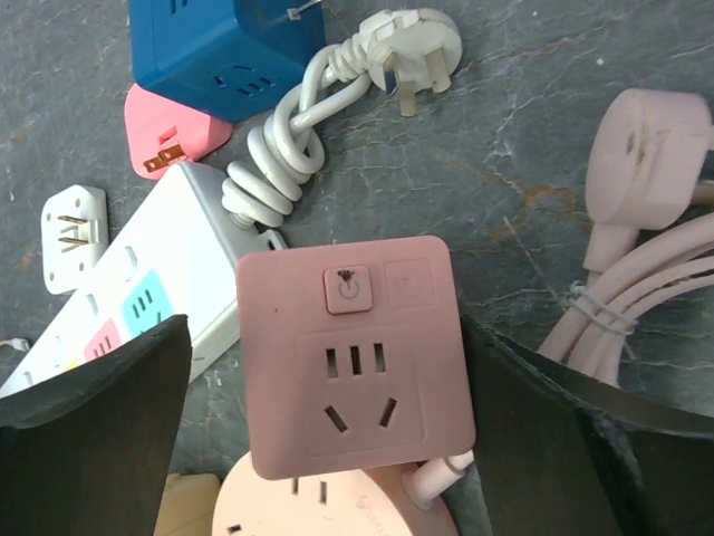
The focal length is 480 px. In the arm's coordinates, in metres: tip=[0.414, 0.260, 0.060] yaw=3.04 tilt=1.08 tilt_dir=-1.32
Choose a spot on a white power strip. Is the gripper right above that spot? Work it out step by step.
White power strip: at (160, 276)
Where the gripper would land: (321, 323)
Offset right in the image ~ -0.104 m
Offset up in the image ~ 0.021 m
Image right, in the arm's axes = (cos(yaw), sin(yaw)) = (cos(3.04), sin(3.04)) = (-0.995, 0.101)
Image up, in the arm's axes = (-sin(yaw), cos(yaw)) = (-0.101, -0.995)
Move = offset right * image right + offset up * image up = -0.104 * (-0.995, 0.101) + 0.021 * (-0.101, -0.995) = (0.101, -0.031) m
Goal = tip + move = (0.414, 0.260) + (0.101, -0.031) = (0.515, 0.229) m
Length of the move = sqrt(0.101**2 + (-0.031)**2) = 0.106 m
Lined up (within 0.02 m)? 0.106 >= 0.02, so no
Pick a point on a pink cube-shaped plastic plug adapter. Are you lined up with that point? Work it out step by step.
Pink cube-shaped plastic plug adapter: at (350, 321)
Where the gripper would land: (321, 323)
Offset right in the image ~ 0.020 m
Offset up in the image ~ 0.001 m
Image right, in the arm's axes = (cos(yaw), sin(yaw)) = (cos(3.04), sin(3.04)) = (-0.995, 0.101)
Image up, in the arm's axes = (-sin(yaw), cos(yaw)) = (-0.101, -0.995)
Move = offset right * image right + offset up * image up = 0.020 * (-0.995, 0.101) + 0.001 * (-0.101, -0.995) = (-0.020, 0.001) m
Goal = tip + move = (0.414, 0.260) + (-0.020, 0.001) = (0.394, 0.261) m
Length of the move = sqrt((-0.020)**2 + 0.001**2) = 0.02002 m
Lined up (within 0.02 m)? 0.02002 >= 0.02, so no
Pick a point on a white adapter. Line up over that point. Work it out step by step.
White adapter: at (74, 226)
Where the gripper would land: (321, 323)
Offset right in the image ~ -0.207 m
Offset up in the image ~ 0.056 m
Image right, in the arm's axes = (cos(yaw), sin(yaw)) = (cos(3.04), sin(3.04)) = (-0.995, 0.101)
Image up, in the arm's axes = (-sin(yaw), cos(yaw)) = (-0.101, -0.995)
Move = offset right * image right + offset up * image up = -0.207 * (-0.995, 0.101) + 0.056 * (-0.101, -0.995) = (0.200, -0.077) m
Goal = tip + move = (0.414, 0.260) + (0.200, -0.077) = (0.614, 0.183) m
Length of the move = sqrt(0.200**2 + (-0.077)**2) = 0.214 m
Lined up already (within 0.02 m)? 0.214 >= 0.02, so no
